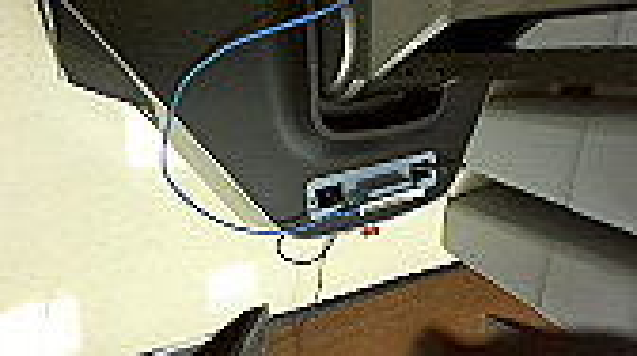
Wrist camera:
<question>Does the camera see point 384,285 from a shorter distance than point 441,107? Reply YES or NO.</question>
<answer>NO.</answer>
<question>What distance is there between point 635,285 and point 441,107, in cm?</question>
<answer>I get 65.3 centimetres.</answer>
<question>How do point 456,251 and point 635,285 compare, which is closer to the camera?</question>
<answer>Going with point 635,285.</answer>
